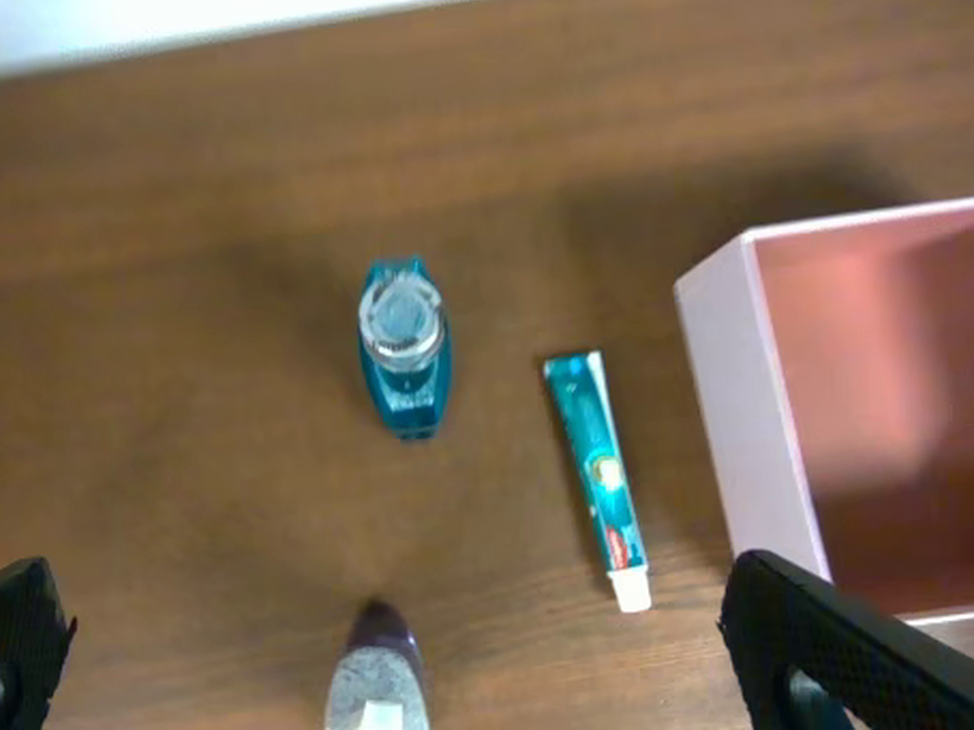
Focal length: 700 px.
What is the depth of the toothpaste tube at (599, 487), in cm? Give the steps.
Real size ≈ 14.6 cm
Opposite edges: (570, 357), (628, 612)
Size in pixels = sqrt((628 - 570)^2 + (612 - 357)^2) = 262 px
Depth = focal length * real size / size in pixels = 700 * 14.6 / 262 = 39.0 cm
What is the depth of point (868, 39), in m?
0.462
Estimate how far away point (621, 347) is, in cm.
42.5
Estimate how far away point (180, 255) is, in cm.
44.2
